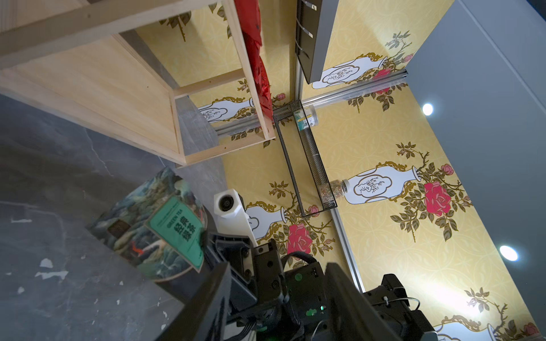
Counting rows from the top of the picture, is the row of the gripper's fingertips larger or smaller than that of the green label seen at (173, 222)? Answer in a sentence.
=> The row number is larger for the gripper's fingertips.
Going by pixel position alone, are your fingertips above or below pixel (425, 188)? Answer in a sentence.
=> In the photo, the fingertips are below pixel (425, 188).
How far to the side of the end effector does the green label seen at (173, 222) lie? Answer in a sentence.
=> To line the gripper up with the green label seen at (173, 222), it needs to move 0.076 m left.
